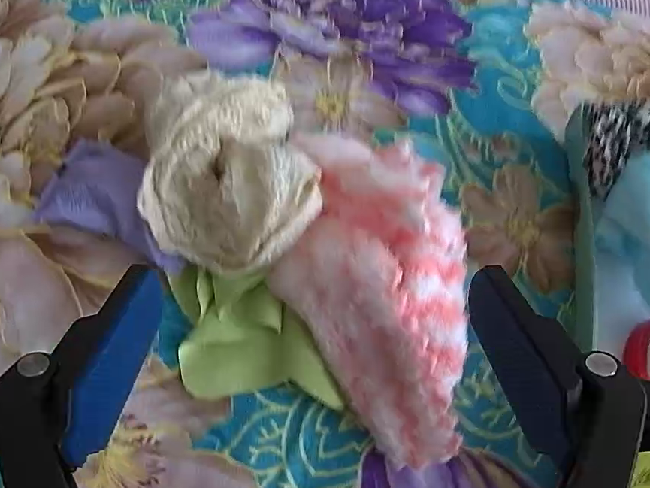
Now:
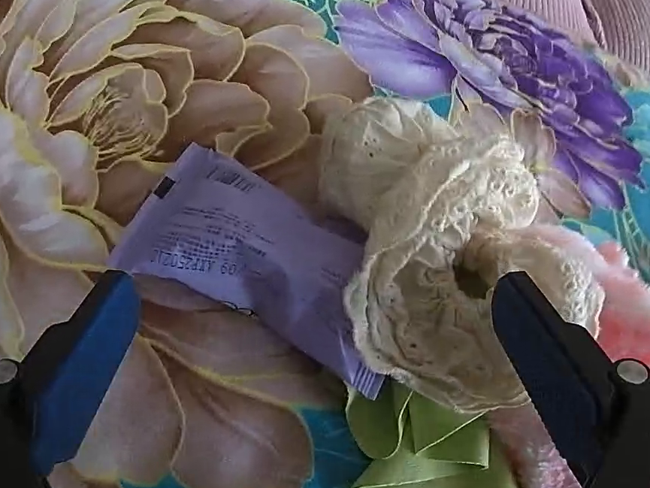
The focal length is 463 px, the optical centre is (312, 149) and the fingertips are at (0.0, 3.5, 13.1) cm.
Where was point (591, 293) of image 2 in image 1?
[293, 172]
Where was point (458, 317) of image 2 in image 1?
[213, 207]
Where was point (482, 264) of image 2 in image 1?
[223, 167]
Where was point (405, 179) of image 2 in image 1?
[164, 123]
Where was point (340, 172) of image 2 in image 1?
[148, 132]
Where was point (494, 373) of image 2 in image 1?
[236, 241]
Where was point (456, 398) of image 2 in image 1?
[221, 264]
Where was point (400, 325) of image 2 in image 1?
[185, 221]
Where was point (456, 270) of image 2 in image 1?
[219, 177]
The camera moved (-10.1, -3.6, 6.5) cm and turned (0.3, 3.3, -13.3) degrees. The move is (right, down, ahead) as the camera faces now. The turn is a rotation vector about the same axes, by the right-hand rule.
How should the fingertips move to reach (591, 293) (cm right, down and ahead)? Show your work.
In image 1: (293, 172)
Lens distortion: too large to triangulate
Estimated depth ≈ 11.4 cm
Right of the camera ≈ 8.2 cm
Down from the camera ≈ 4.3 cm
Offset = (right, down, depth) − fingertips = (8.2, 4.3, 11.4) − (0.0, 3.5, 13.1) = (8.2, 0.8, -1.7) cm
Between the fingers? no
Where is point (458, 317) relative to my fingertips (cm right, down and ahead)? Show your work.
In image 1: (213, 207)
Lens distortion: noticeable, but triangulation still works here
Corrected for the turn = (213, 207) rotated by (-0.3, -3.3, 13.3) degrees = (174, 182)
Disparity in x = 174 − 458 = -284 px
Pixels from centre = 174 − 312 = -138 px
Depth = (focal length × move right − pixels from centre × move ahead) ÷ disparity = (463 × (-10.1) − (-138) × 6.5) ÷ (-284) = (-4676.3 − (-897)) ÷ (-284) = -3779.3 ÷ (-284) = 13.3 cm
Right of the camera ≈ 4.5 cm
Down from the camera ≈ 5.3 cm
Offset = (right, down, depth) − fingertips = (4.5, 5.3, 13.3) − (0.0, 3.5, 13.1) = (4.5, 1.8, 0.2) cm
Between the fingers? maybe
